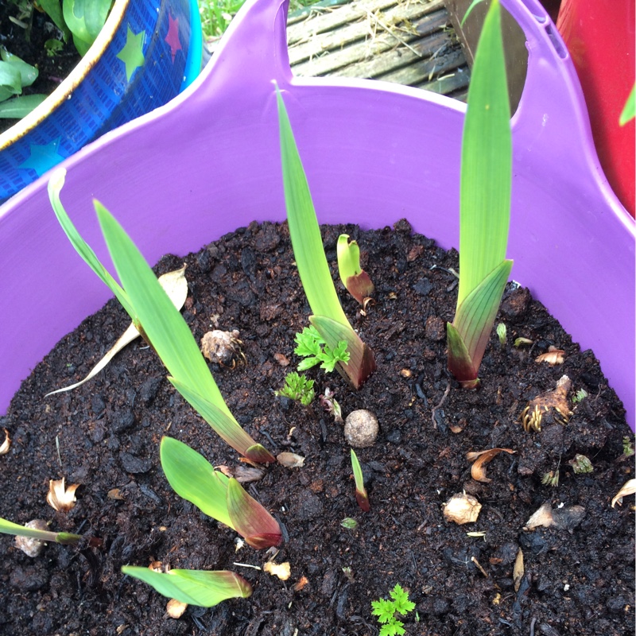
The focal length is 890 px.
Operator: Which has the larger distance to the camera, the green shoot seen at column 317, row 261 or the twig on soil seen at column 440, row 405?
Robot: twig on soil
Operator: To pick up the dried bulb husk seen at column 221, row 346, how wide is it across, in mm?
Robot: 21
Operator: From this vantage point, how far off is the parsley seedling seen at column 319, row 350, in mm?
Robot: 507
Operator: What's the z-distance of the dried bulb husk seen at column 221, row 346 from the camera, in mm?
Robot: 566
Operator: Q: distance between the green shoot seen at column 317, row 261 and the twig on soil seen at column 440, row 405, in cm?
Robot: 14.7
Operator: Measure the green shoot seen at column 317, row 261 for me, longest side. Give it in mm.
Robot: 156
